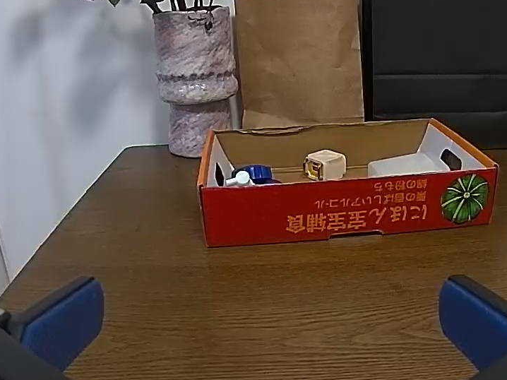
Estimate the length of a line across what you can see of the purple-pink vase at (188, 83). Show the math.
Actual span: about 12.4 cm
Opposite edges: (158, 86), (236, 79)
Span in pixels = sqrt((236 - 158)^2 + (86 - 79)^2) = 78 px
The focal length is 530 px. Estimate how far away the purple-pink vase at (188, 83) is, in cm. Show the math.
Depth = focal length * actual span / span in pixels = 530 * 12.4 / 78 = 84.3 cm
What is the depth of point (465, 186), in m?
0.548
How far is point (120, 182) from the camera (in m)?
0.759
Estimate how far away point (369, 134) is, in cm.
75.8
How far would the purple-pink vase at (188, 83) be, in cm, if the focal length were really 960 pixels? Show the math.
Depth = focal length * actual span / span in pixels = 960 * 12.4 / 78 = 152.6 cm
